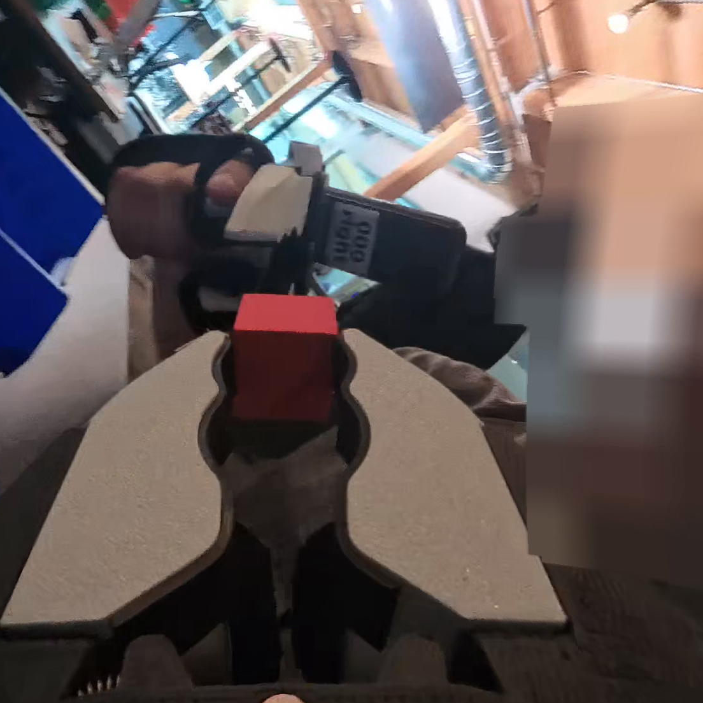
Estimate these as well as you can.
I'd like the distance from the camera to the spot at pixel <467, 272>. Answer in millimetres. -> 305 mm.
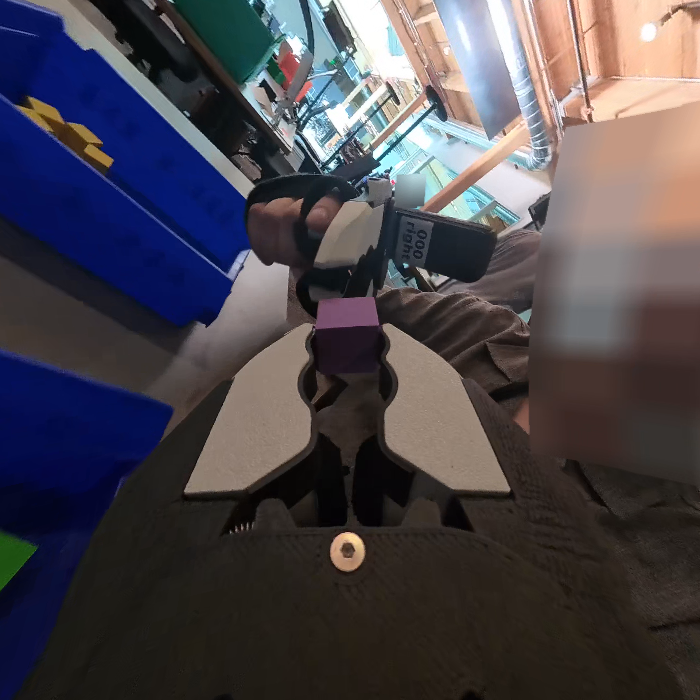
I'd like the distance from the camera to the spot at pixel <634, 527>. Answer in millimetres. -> 229 mm.
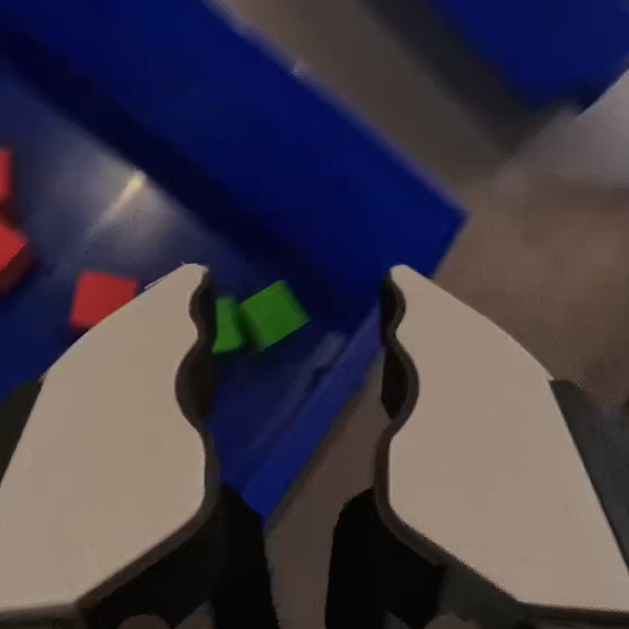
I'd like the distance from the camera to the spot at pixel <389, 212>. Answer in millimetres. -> 263 mm.
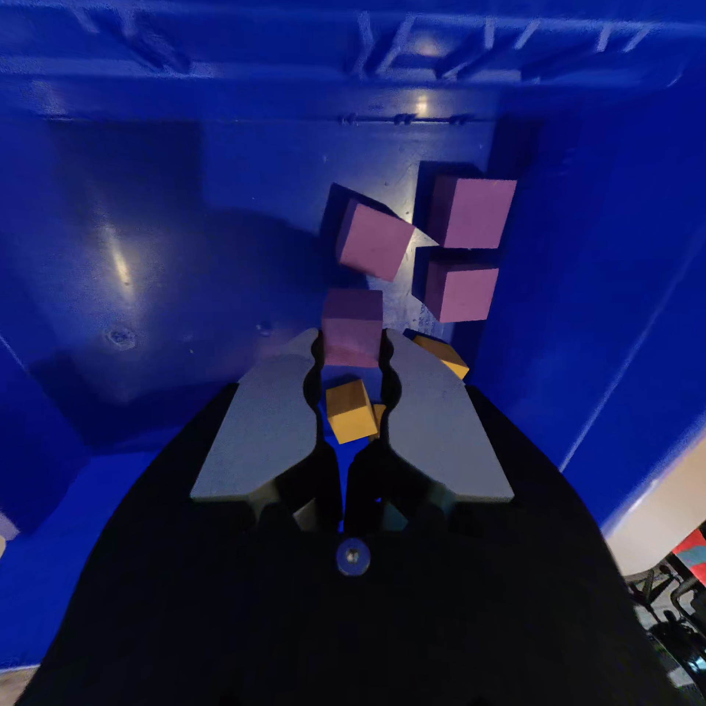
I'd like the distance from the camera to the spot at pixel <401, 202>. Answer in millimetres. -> 138 mm.
